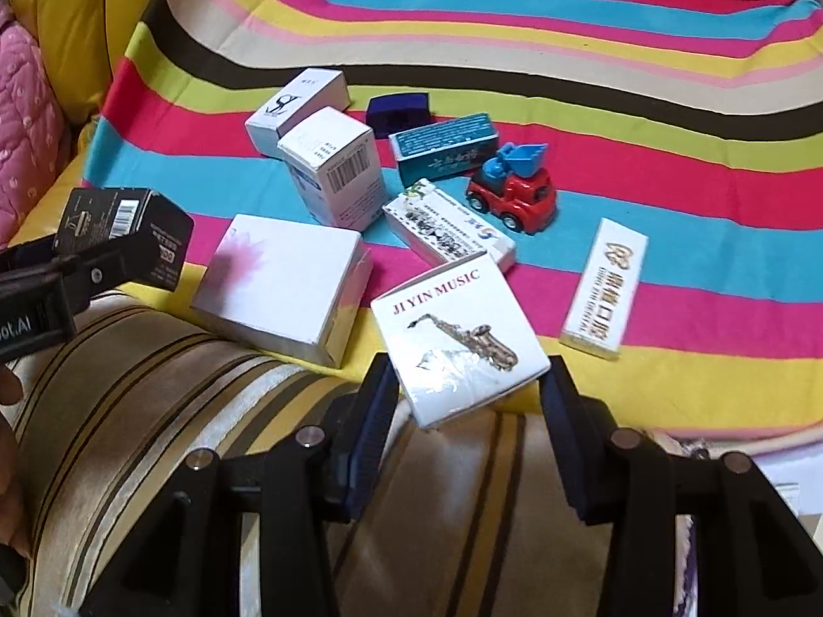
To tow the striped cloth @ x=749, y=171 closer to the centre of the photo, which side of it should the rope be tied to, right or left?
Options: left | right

left

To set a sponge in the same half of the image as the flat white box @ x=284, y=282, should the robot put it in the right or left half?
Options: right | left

left

